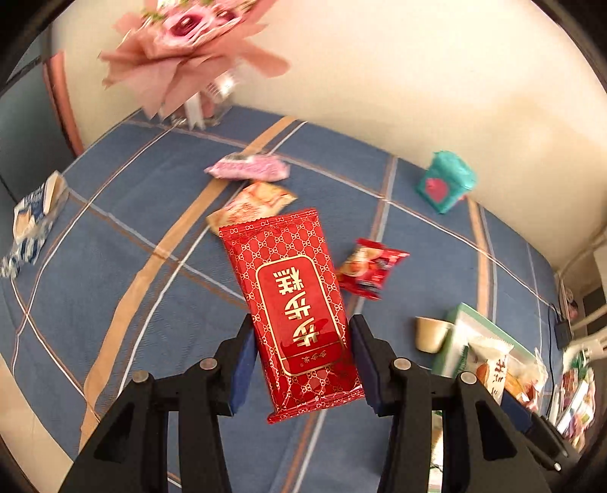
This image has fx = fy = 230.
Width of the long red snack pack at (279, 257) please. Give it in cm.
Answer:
~4.5 centimetres
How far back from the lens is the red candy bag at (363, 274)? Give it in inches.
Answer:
~8.6 inches
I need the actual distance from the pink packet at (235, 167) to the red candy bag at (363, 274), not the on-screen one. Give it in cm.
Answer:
~20.0 centimetres
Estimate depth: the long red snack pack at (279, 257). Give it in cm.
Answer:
~12.1 centimetres
